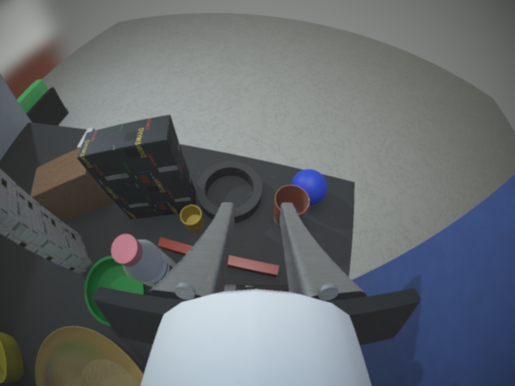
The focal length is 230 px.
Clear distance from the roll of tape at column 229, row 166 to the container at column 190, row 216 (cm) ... 0.6 cm
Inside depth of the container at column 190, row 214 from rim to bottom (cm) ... 2.8 cm
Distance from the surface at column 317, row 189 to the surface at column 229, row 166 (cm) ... 14.6 cm
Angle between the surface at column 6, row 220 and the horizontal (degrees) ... 90°
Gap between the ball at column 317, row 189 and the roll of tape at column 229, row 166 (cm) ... 4.4 cm
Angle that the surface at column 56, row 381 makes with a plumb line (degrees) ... 43°
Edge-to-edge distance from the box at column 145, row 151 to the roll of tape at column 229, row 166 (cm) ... 0.5 cm
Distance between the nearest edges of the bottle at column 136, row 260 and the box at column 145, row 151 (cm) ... 7.3 cm
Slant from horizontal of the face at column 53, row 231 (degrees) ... 90°
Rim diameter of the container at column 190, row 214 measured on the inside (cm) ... 2.9 cm
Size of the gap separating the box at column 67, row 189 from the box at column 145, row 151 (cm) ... 4.2 cm
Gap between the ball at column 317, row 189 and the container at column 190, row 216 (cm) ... 13.9 cm
